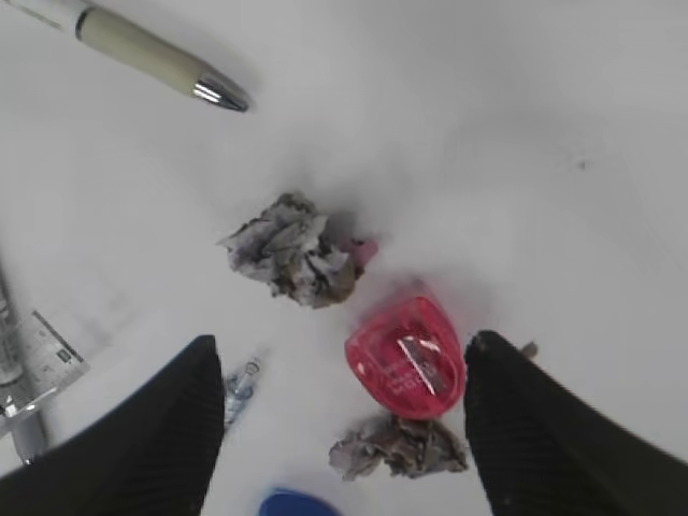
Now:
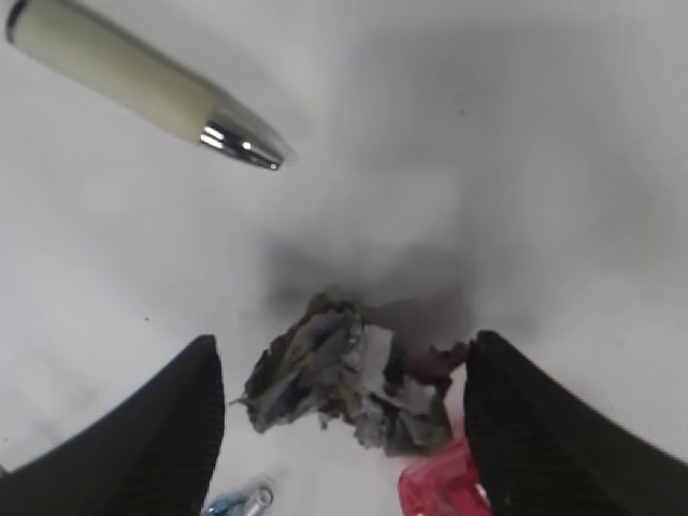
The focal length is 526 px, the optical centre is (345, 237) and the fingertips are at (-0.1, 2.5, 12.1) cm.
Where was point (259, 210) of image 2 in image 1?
[235, 139]
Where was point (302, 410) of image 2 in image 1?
[262, 266]
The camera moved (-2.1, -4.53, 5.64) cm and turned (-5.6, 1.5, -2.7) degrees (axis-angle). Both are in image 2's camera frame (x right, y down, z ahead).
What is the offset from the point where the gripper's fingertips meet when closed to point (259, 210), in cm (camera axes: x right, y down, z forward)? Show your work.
Match in image 1: (235, 139)
Lens distortion: small
With the camera's turn undone = (235, 139) rotated by (5.6, -1.5, 2.7) degrees = (224, 78)
Shift in y = 78 - 210 = -132 px
Pixels from centre = 78 - 237 = -159 px
Depth = (focal length * move down - pixels from centre * move ahead) / shift = (526 * (-4.53) - (-159) * 5.64) / (-132) = (-2382.78 - (-896.76)) / (-132) = -1486.02 / (-132) = 11.3 cm
Right of the camera = (x - centre x) * depth / focal length = (259 - 345) * 11.3 / 526 = -1.8 cm
Down from the camera = (y - centre y) * depth / focal length = (210 - 237) * 11.3 / 526 = -0.6 cm
From the fingertips = (right, down, depth) - fingertips = (-1.8, -0.6, 11.3) - (-0.1, 2.5, 12.1) = (-1.7, -3.1, -0.8) cm
Between the fingers? no
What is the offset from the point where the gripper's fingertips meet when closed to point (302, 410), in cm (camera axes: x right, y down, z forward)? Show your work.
Match in image 1: (262, 266)
Lens distortion: small
With the camera's turn undone = (262, 266) rotated by (5.6, -1.5, 2.7) degrees = (248, 210)
Shift in y = 210 - 410 = -200 px
Pixels from centre = 210 - 237 = -27 px
Depth = (focal length * move down - pixels from centre * move ahead) / shift = (526 * (-4.53) - (-27) * 5.64) / (-200) = (-2382.78 - (-152.28)) / (-200) = -2230.5 / (-200) = 11.2 cm
Right of the camera = (x - centre x) * depth / focal length = (302 - 345) * 11.2 / 526 = -0.9 cm
Down from the camera = (y - centre y) * depth / focal length = (410 - 237) * 11.2 / 526 = 3.7 cm
From the fingertips = (right, down, depth) - fingertips = (-0.9, 3.7, 11.2) - (-0.1, 2.5, 12.1) = (-0.8, 1.2, -0.9) cm
Between the fingers? yes
